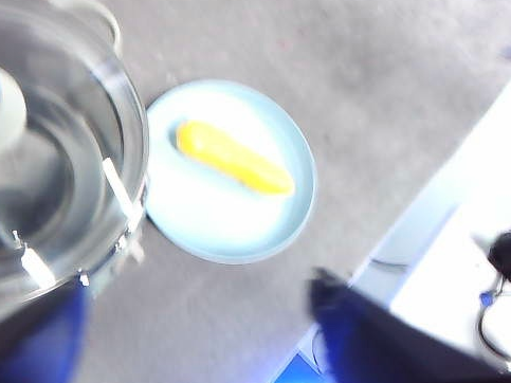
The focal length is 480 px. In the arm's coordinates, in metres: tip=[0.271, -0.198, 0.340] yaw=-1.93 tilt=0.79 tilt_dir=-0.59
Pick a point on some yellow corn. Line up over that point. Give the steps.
Yellow corn: at (234, 156)
Going straight down, the gripper lands at: (117, 361)
Error right in the image ≈ 0.103 m
Error up in the image ≈ 0.197 m
Image right, in the arm's axes = (cos(yaw), sin(yaw)) = (cos(-1.93), sin(-1.93)) = (-0.352, -0.936)
Image up, in the arm's axes = (-sin(yaw), cos(yaw)) = (0.936, -0.352)
Move = error right × image right + error up × image up = 0.103 × (-0.352, -0.936) + 0.197 × (0.936, -0.352) = (0.148, -0.166) m
New position = tip + move = (0.271, -0.198) + (0.148, -0.166) = (0.419, -0.364) m
Length of the move = √(0.148² + (-0.166)²) = 0.222 m
Lined up before the move (within 0.02 m)? 0.222 ≥ 0.02, so no
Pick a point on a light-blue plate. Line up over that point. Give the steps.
Light-blue plate: at (202, 218)
Going straight down, the gripper lands at: (117, 361)
Error right in the image ≈ 0.077 m
Error up in the image ≈ 0.137 m
Image right, in the arm's axes = (cos(yaw), sin(yaw)) = (cos(-1.93), sin(-1.93)) = (-0.352, -0.936)
Image up, in the arm's axes = (-sin(yaw), cos(yaw)) = (0.936, -0.352)
Move = error right × image right + error up × image up = 0.077 × (-0.352, -0.936) + 0.137 × (0.936, -0.352) = (0.101, -0.120) m
New position = tip + move = (0.271, -0.198) + (0.101, -0.120) = (0.372, -0.318) m
Length of the move = √(0.101² + (-0.120)²) = 0.157 m
Lined up before the move (within 0.02 m)? 0.157 ≥ 0.02, so no
